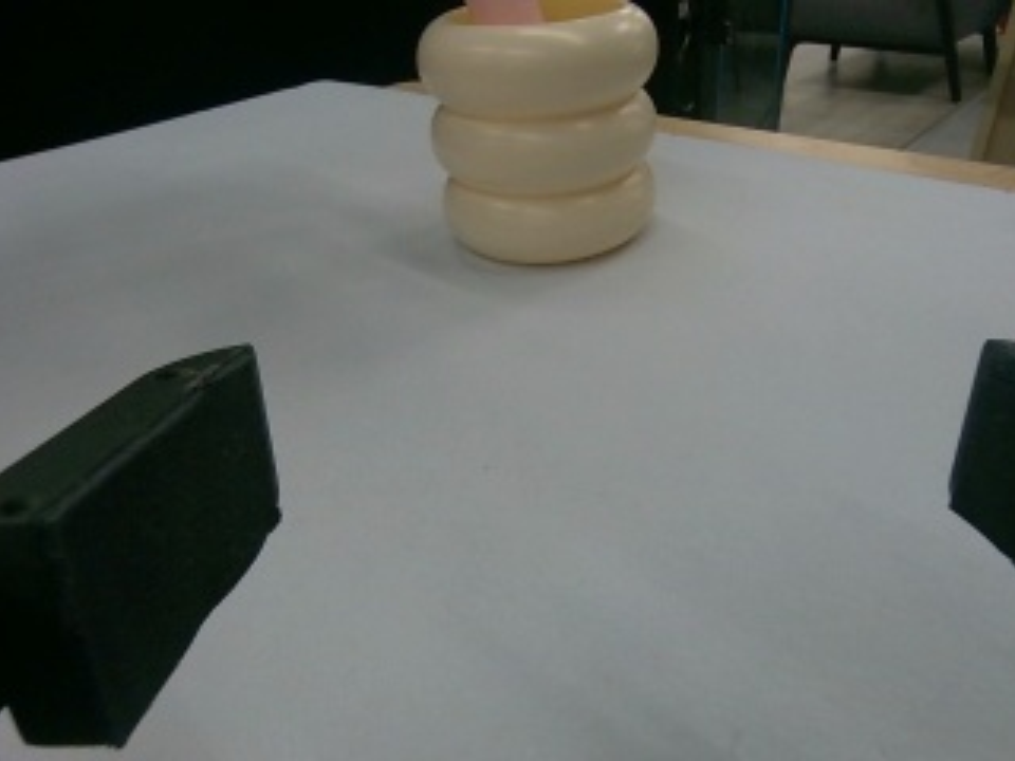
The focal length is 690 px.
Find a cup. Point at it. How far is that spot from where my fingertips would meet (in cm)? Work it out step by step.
Where the fingertips would meet: at (617, 420), depth ≈ 11.2 cm
Cup: at (543, 134), depth ≈ 27.9 cm
Ahead = object depth - fingertip depth = 27.9 - 11.2 = 16.7 cm
Right of the fingertips ≈ -1.7 cm
Down from the fingertips ≈ -10.6 cm
Distance = sqrt(ahead^2 + right^2 + down^2) = sqrt(16.7^2 + (-1.7)^2 + (-10.6)^2) = 19.9 cm
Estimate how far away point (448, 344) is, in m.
0.267
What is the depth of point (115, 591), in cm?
6.2
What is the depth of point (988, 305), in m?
0.262
